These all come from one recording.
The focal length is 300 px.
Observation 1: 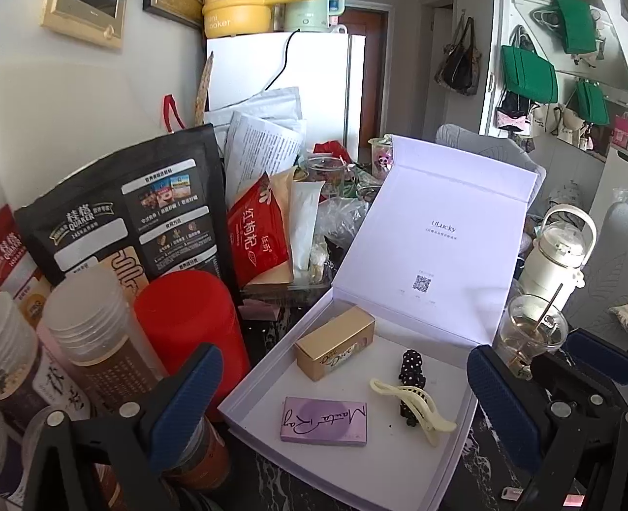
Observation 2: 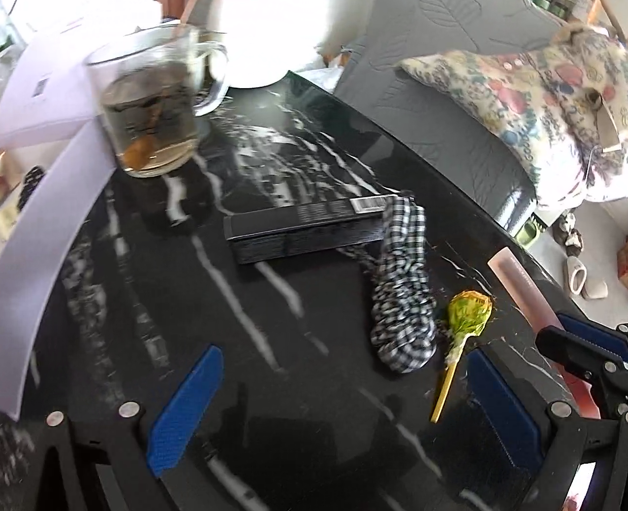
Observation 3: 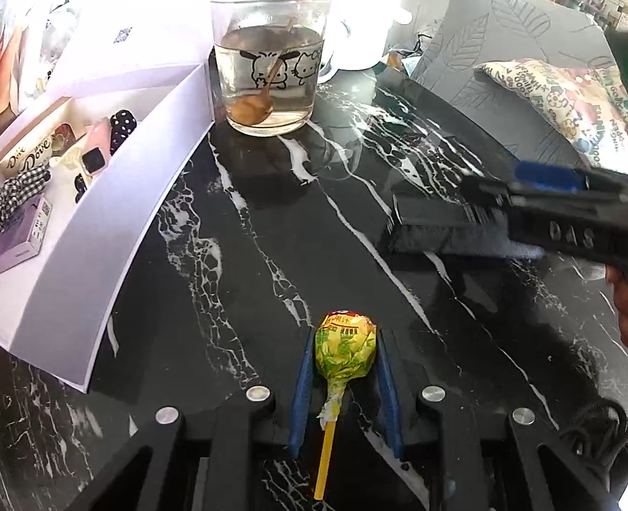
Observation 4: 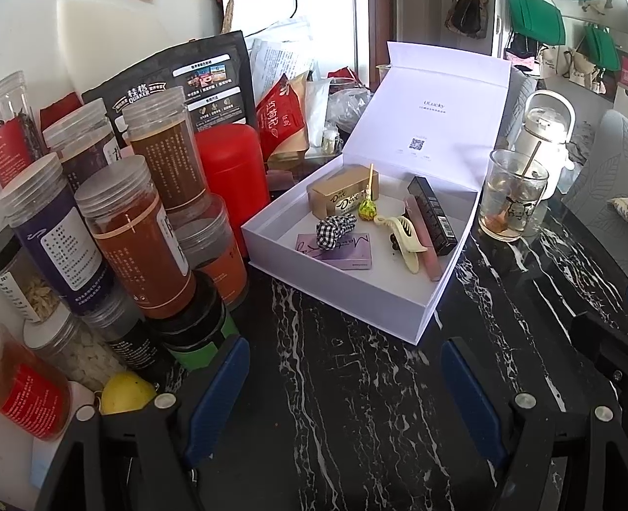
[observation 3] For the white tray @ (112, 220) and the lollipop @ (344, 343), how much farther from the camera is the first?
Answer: 2.9 centimeters
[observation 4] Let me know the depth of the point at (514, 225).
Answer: 33.8 centimeters
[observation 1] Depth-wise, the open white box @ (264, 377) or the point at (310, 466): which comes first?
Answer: The point at (310, 466)
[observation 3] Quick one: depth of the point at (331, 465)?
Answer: 10.6 centimeters
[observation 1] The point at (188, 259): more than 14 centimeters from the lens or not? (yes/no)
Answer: Yes
